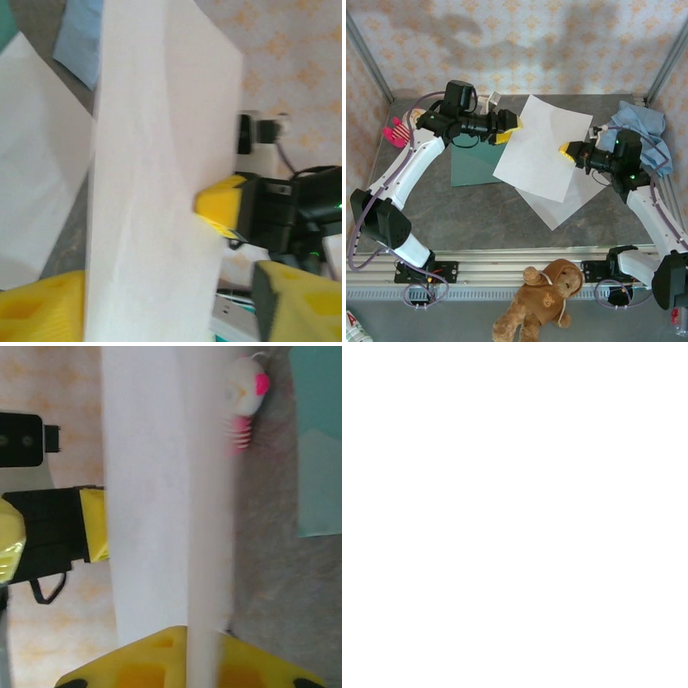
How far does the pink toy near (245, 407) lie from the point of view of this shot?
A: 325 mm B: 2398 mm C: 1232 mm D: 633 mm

D

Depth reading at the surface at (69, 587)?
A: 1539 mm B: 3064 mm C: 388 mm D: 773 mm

D

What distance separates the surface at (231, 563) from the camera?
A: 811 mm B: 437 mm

A

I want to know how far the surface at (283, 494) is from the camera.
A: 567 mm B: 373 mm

A

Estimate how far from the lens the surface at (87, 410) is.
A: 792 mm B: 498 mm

A

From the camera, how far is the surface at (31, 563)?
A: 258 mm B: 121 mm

A

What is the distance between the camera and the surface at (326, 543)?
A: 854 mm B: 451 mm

B

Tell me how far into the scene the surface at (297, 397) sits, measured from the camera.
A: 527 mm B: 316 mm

A

